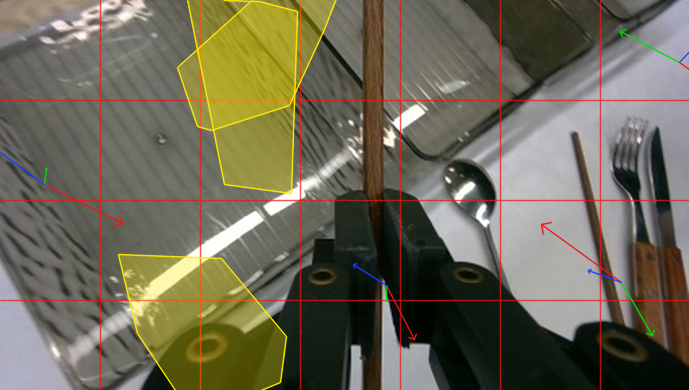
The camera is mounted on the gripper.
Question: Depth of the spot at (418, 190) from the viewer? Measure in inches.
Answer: 10.4 in.

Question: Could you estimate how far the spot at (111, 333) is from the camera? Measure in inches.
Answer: 7.2 in.

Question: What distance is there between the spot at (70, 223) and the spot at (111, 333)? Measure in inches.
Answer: 3.4 in.

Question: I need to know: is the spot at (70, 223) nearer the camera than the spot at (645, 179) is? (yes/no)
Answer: Yes.

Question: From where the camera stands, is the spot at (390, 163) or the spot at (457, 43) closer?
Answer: The spot at (390, 163).

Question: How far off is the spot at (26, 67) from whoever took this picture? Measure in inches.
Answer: 10.0 in.

